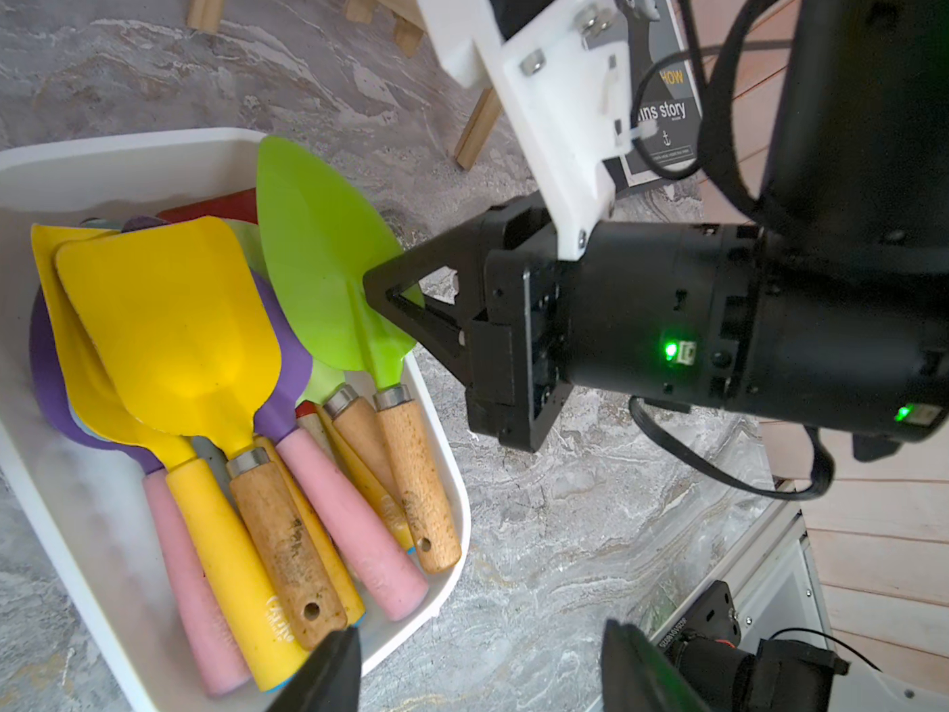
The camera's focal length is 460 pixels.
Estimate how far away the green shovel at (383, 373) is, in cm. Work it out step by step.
Real size: about 19.6 cm
Edge pixels: (281, 139), (460, 548)
Size in the image = sqrt((460 - 281)^2 + (548 - 139)^2) = 446 px
Distance from the camera = focal length * real size / size in the image = 460 * 19.6 / 446 = 20.2 cm
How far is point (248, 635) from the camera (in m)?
0.20
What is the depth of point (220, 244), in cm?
18.7
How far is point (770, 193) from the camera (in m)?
0.10
